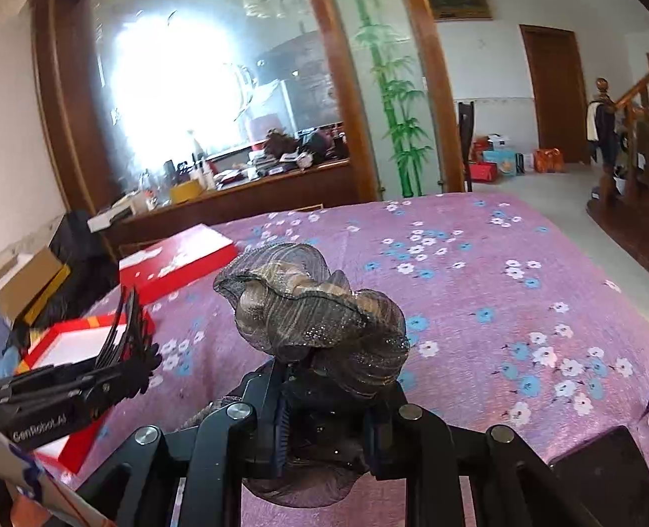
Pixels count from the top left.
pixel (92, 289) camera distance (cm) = 103.6
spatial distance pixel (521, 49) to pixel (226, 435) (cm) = 462.2
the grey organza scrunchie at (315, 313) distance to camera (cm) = 8.0
